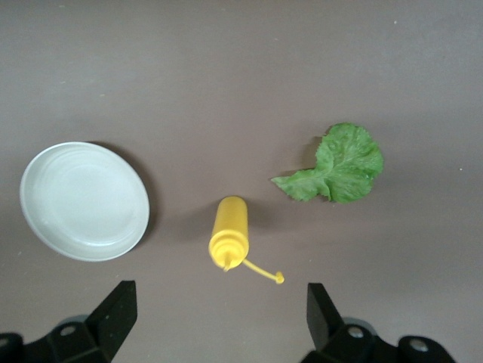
(1) If the leaf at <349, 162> and the yellow squeeze bottle at <229, 246> swapped places, which way would the yellow squeeze bottle at <229, 246> have to move across the image, left or right?
a. left
b. right
Solution: b
(2) Gripper's trailing side when heading for the leaf, camera view: right or left?
a. left
b. right
Solution: a
(3) A curtain is lowered over the photo from its top edge. Which of the yellow squeeze bottle at <229, 246> or the leaf gets covered first?
a. the yellow squeeze bottle
b. the leaf
Solution: b
